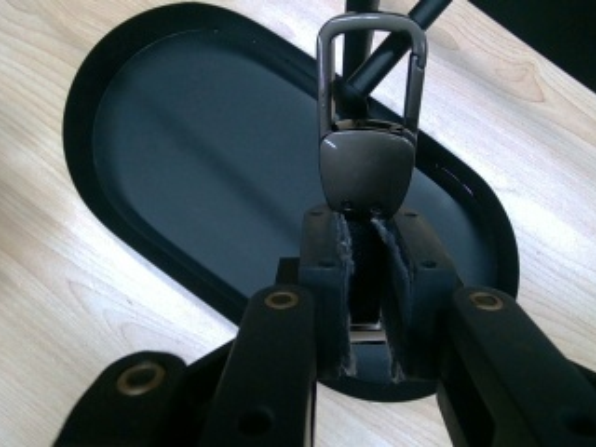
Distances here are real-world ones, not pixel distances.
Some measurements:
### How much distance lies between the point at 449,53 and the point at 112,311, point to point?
About 11.1 inches.

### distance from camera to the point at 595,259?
About 9.8 inches.

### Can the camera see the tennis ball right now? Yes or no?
No.

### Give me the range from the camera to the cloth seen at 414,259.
No cloth visible.

